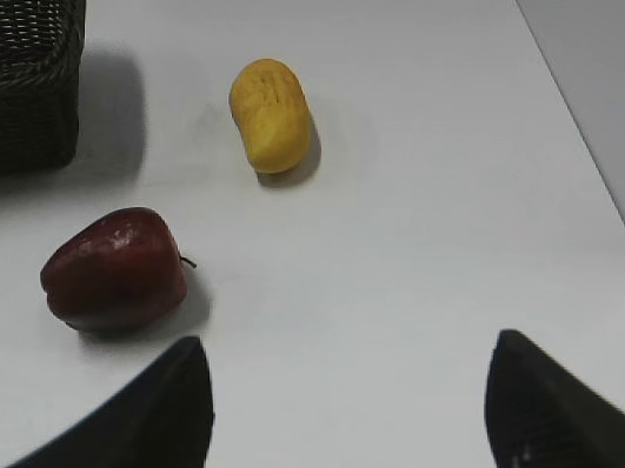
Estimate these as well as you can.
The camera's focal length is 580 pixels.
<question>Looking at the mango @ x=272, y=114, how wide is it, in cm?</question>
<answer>It measures about 5.9 cm.</answer>
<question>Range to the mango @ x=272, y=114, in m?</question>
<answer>Looks like 0.464 m.</answer>
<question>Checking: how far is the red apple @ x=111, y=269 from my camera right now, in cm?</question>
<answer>The depth is 35.0 cm.</answer>
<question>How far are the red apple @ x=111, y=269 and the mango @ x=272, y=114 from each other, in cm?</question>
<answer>approx 18.6 cm</answer>
